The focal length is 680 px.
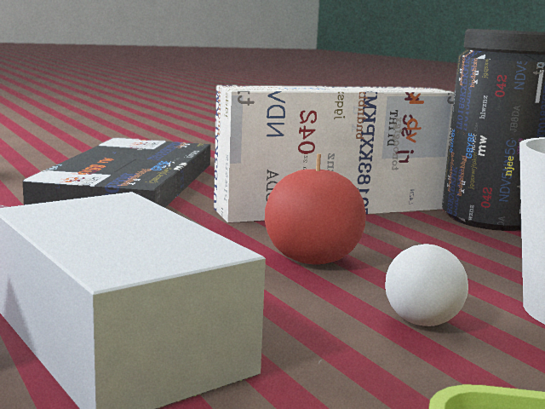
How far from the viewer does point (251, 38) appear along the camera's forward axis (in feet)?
11.919

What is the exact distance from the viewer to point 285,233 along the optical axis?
39.3 cm

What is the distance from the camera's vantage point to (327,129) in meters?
0.498

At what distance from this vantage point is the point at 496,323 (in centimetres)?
34.3

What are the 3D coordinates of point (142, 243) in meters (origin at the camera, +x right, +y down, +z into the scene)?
(-0.053, 0.016, 0.278)

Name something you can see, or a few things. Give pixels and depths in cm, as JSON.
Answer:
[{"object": "box", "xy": [122, 171], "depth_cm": 53.9}, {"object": "ball", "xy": [427, 285], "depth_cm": 31.6}]

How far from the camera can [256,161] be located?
0.485 meters

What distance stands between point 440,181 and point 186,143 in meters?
0.256

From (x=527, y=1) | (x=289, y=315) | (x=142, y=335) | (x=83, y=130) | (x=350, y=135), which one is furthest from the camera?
(x=527, y=1)

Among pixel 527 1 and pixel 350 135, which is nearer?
pixel 350 135

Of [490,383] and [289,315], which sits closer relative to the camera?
[490,383]

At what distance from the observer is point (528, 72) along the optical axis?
467 millimetres

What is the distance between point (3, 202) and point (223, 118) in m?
0.183

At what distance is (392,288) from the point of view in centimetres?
32.7

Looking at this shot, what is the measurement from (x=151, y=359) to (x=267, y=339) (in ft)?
0.260

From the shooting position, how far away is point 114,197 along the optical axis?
1.136 feet

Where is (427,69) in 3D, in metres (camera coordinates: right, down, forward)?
(0.554, -0.481, 2.428)

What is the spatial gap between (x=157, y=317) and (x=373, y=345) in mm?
114
